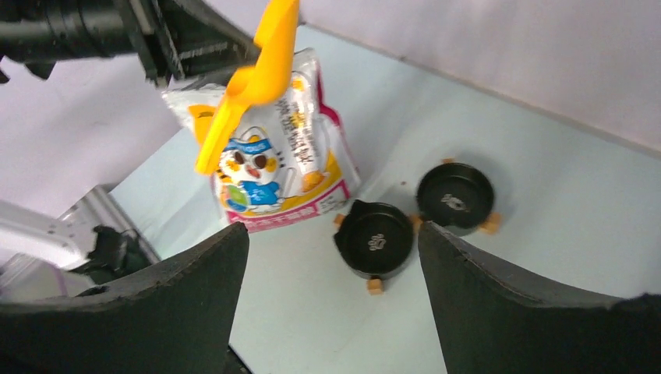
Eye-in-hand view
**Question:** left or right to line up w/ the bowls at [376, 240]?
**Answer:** Right

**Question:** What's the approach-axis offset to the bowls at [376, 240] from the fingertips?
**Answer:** 0.217 meters

